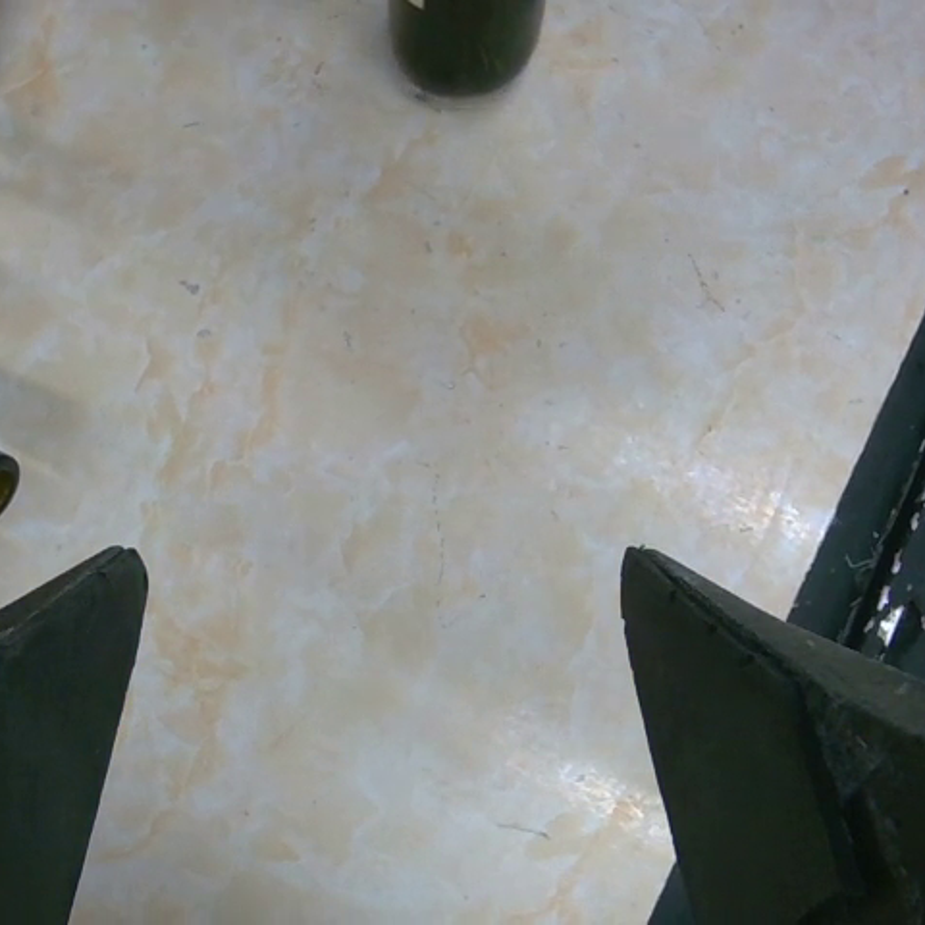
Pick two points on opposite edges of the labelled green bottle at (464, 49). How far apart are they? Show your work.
True span ≈ 6.8 cm
Edge pixels: (394, 49), (534, 49)
Apparent span = 534 − 394 = 140 px
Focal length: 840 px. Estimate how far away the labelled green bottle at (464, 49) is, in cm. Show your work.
Distance = focal length × true span ÷ apparent span = 840 × 6.8 ÷ 140 = 40.8 cm
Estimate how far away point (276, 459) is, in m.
0.381
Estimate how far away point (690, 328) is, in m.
0.390
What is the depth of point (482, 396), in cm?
38.6
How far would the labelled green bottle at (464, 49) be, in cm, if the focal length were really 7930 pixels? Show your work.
Distance = focal length × true span ÷ apparent span = 7930 × 6.8 ÷ 140 = 385.2 cm
